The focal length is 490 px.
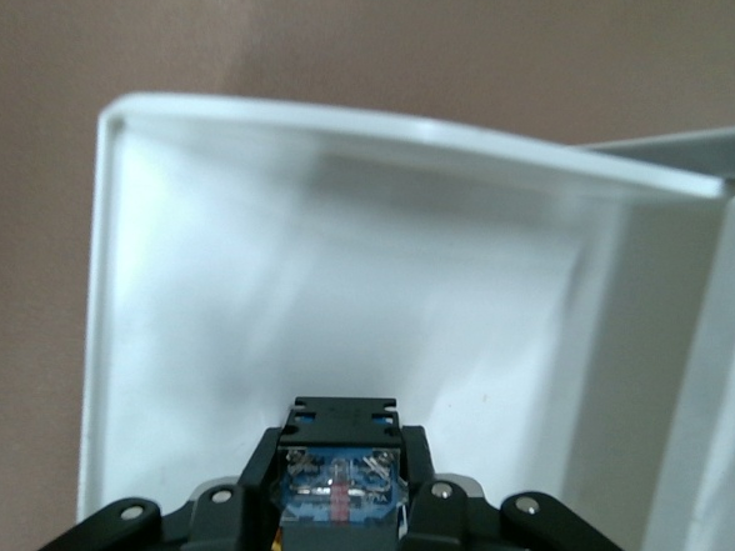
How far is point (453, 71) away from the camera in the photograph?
0.782 feet

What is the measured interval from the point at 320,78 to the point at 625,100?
173mm

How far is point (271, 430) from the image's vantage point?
15.8cm

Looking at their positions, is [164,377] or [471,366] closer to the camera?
[164,377]

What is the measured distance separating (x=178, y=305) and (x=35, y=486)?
0.117m

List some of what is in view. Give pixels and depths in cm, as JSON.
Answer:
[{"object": "drawer", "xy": [348, 133], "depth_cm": 19.7}]

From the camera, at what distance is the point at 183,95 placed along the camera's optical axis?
205 mm

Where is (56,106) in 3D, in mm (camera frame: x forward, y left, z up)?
(198, 127, 69)

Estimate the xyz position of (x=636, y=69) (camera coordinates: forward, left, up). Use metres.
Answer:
(0.266, -0.151, 0.115)

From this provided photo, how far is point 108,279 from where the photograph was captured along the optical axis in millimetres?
194

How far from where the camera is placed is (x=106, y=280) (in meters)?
0.194

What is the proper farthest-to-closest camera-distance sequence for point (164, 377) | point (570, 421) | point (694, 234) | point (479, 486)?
point (570, 421) → point (164, 377) → point (694, 234) → point (479, 486)

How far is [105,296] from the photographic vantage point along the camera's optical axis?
0.193 metres

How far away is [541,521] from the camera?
102 mm

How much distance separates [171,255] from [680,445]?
19.9cm

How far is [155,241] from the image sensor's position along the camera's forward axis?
0.645ft

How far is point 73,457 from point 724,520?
0.262 m

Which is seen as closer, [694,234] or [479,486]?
[479,486]
